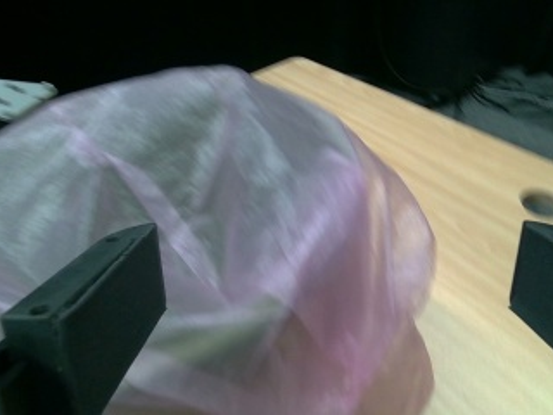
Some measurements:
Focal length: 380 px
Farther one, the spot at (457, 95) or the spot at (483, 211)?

The spot at (457, 95)

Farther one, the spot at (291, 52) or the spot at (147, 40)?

The spot at (291, 52)

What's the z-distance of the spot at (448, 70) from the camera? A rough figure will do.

~5 feet

